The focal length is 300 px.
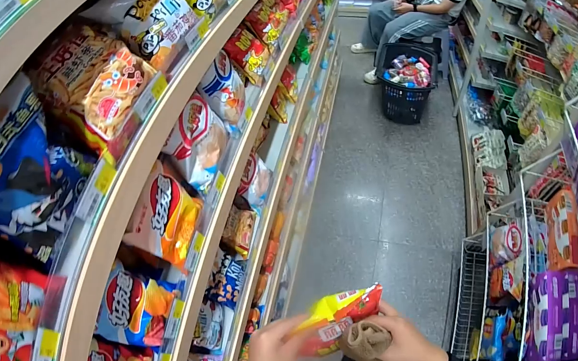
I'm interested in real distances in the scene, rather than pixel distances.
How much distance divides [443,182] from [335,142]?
73.1 centimetres

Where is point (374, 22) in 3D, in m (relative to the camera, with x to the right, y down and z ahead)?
(0.636, -1.232, 1.982)

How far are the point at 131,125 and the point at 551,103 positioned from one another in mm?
1434

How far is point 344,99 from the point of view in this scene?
2.10m

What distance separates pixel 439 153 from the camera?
5.508 feet

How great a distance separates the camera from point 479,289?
1.18m

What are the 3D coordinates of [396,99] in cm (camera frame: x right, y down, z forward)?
(63.7, -49.8, 165.9)

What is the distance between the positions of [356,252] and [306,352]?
115.4 cm

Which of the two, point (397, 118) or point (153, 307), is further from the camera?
point (397, 118)

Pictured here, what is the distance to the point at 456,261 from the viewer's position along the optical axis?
1331mm

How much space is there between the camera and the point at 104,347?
0.38 meters

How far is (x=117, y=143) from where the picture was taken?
0.35 meters

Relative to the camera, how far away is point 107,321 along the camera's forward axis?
37.7 centimetres

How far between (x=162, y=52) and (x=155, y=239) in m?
0.31

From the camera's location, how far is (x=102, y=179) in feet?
1.07

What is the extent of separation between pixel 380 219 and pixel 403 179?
300 mm

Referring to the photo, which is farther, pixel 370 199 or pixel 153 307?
pixel 370 199

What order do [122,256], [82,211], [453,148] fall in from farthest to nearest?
[453,148]
[122,256]
[82,211]

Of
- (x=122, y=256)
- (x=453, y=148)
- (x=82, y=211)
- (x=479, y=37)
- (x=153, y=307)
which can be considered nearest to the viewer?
(x=82, y=211)

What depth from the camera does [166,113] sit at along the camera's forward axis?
424 mm

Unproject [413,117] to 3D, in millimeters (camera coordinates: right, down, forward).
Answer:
(787, -418, 1756)

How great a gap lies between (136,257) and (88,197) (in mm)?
305

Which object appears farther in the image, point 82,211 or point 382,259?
point 382,259
